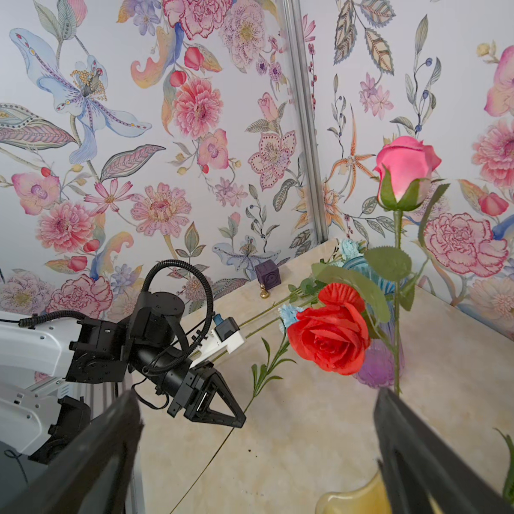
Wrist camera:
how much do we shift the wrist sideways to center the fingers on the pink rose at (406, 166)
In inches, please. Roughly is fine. right by 5 inches
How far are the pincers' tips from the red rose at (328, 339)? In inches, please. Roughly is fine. 8 inches
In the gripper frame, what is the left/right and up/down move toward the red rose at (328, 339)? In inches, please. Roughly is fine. right by 3 inches / down by 5 inches
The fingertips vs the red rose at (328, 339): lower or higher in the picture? lower
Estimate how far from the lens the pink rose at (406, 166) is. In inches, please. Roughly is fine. 10 inches
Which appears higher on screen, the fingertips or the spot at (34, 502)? the fingertips
